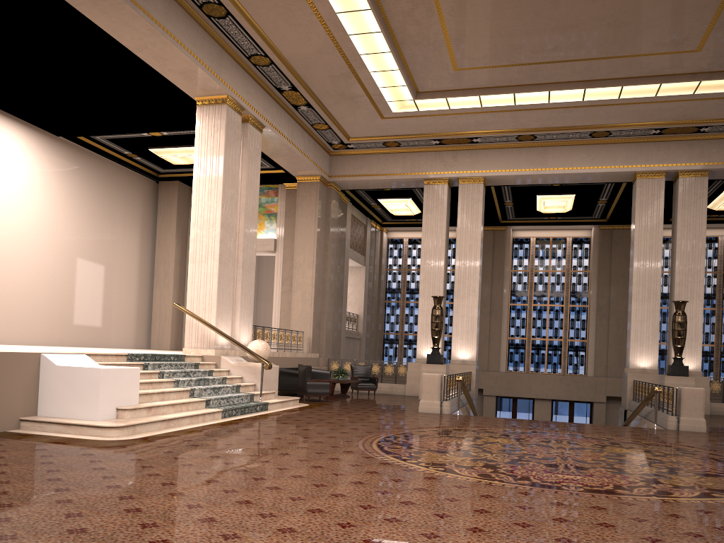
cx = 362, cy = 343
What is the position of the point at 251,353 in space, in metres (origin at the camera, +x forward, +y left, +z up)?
(11.87, 2.11, -0.19)

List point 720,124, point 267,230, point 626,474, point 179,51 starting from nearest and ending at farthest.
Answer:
point 626,474, point 179,51, point 720,124, point 267,230

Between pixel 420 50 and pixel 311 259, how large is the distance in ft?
23.5

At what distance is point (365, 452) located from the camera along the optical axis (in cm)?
727

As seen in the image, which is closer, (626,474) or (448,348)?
(626,474)

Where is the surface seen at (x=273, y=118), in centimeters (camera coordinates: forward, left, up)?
(1488, 212, 537)

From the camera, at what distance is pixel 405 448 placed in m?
7.75

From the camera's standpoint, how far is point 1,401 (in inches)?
296

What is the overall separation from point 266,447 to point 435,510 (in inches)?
123

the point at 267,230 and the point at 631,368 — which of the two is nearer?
the point at 631,368

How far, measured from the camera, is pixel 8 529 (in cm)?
371

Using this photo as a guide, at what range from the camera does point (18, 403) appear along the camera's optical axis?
777 centimetres

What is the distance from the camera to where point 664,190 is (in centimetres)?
1831

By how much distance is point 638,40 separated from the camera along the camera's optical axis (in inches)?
474

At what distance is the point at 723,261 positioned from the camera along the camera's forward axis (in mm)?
22718

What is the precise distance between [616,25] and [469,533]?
11070 millimetres

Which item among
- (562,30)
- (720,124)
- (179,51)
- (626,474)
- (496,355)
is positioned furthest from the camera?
(496,355)

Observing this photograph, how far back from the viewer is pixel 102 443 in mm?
7011

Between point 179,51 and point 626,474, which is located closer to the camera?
point 626,474

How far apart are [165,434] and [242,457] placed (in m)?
1.92

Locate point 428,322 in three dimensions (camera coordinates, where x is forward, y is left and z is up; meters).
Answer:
(18.15, -1.95, 0.61)

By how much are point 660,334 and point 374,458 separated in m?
19.8

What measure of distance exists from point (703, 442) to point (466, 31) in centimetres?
857
